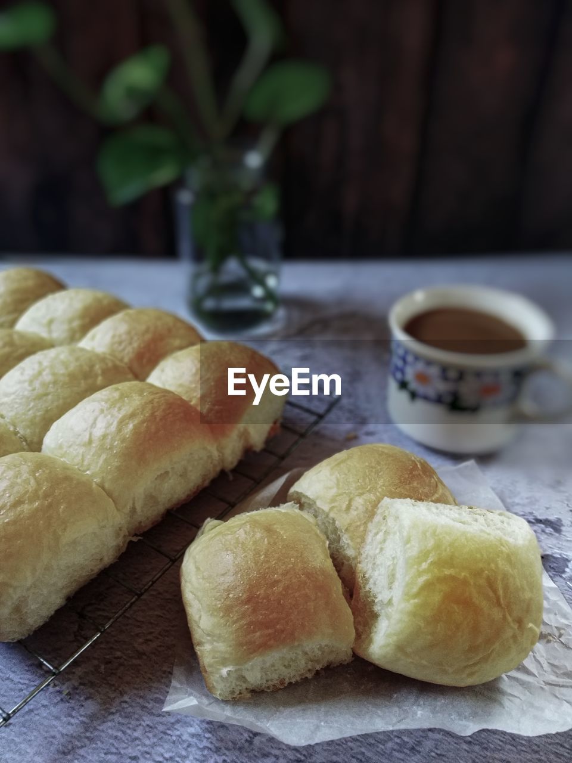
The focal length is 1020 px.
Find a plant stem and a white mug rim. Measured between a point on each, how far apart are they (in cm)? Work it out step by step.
Plant stem: pixel (244, 82), depth ≈ 66.4 cm
White mug rim: pixel (470, 357), depth ≈ 47.8 cm
Difference across the image ≈ 21.6 cm
Depth difference = 66.4 - 47.8 = 18.6 cm
Total distance = sqrt(difference across the image^2 + depth difference^2) = sqrt(21.6^2 + 18.6^2) = 28.5 cm
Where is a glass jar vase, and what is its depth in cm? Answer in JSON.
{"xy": [229, 242], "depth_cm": 59.3}
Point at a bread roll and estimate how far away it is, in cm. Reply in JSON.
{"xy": [263, 602], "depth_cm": 39.2}
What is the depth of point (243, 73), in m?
0.67
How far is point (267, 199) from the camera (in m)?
0.60
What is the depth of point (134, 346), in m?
0.49
